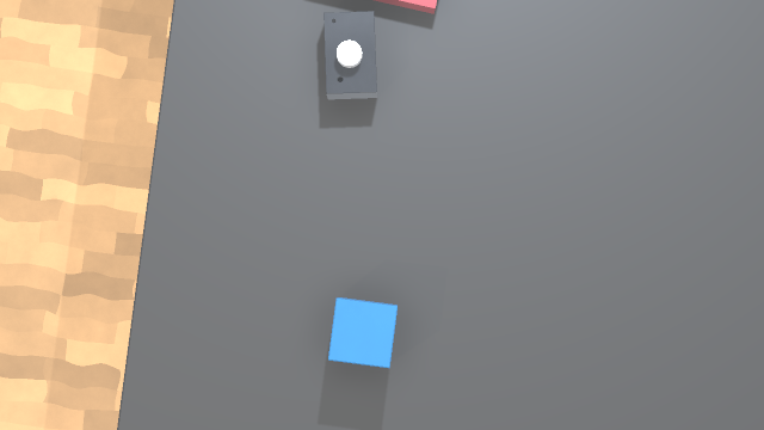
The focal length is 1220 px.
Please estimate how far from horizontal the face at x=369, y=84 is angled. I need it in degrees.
0
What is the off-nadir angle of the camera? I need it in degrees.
3
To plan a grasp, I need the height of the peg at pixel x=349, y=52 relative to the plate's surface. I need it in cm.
1.2
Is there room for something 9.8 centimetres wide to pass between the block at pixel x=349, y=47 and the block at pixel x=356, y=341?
yep
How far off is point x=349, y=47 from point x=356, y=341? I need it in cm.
27.8
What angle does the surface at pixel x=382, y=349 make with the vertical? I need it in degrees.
90
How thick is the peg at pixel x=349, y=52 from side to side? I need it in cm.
2.4
